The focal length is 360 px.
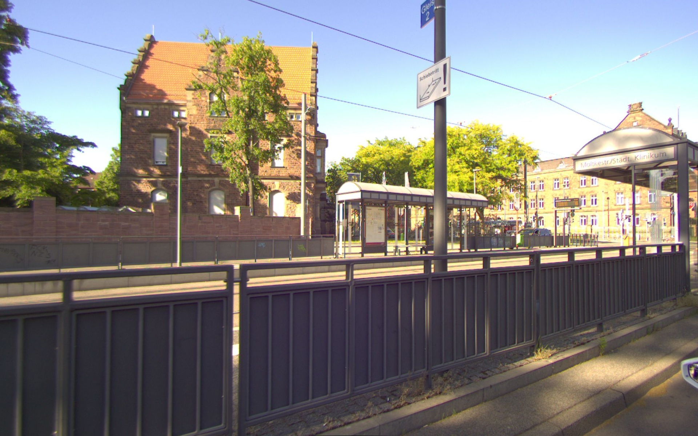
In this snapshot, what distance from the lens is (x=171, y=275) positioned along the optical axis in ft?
32.1

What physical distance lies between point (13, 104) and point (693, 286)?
33289 mm

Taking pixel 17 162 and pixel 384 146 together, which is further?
pixel 384 146

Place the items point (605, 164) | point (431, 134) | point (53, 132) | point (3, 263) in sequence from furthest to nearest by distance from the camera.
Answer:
point (53, 132) → point (3, 263) → point (605, 164) → point (431, 134)

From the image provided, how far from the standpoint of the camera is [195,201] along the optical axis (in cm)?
3225

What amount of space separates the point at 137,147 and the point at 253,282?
29.5m

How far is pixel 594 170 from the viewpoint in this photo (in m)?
8.34

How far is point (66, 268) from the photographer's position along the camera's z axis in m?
9.96

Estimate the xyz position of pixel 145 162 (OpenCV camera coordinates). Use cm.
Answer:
(-1877, -504, 3263)

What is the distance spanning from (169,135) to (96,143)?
6610 mm

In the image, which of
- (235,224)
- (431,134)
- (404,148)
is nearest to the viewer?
(431,134)

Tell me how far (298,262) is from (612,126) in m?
9.09

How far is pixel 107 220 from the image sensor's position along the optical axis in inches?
714

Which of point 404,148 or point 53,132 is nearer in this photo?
point 53,132

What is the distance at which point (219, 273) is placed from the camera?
10497 millimetres

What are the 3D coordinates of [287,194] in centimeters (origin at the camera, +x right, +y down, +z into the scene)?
(-598, -234, 3349)

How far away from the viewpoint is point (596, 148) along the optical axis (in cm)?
732

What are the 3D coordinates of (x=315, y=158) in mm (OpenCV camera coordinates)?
(-3761, -6303, 37515)

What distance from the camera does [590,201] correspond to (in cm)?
6996

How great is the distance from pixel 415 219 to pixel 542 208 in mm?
70033

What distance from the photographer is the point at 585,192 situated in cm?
7070

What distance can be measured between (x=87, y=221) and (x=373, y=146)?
38.0 m

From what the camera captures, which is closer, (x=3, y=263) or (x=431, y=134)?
(x=431, y=134)
